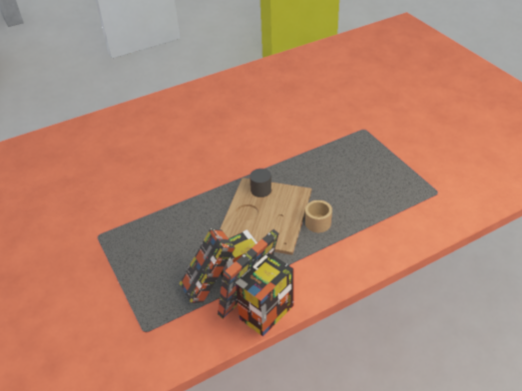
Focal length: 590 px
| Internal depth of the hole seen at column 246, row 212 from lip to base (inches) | 0.2 inches |
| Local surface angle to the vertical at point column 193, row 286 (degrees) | 35 degrees |
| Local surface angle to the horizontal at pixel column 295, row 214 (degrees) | 0 degrees |
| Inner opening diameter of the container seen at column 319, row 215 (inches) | 1.5 inches |
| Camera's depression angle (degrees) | 44 degrees |
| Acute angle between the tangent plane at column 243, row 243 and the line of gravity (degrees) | 90 degrees |
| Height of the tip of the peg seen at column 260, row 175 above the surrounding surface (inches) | 1.6 inches |
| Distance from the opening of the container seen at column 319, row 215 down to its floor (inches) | 1.3 inches |
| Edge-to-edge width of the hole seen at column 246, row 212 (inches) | 1.7 inches |
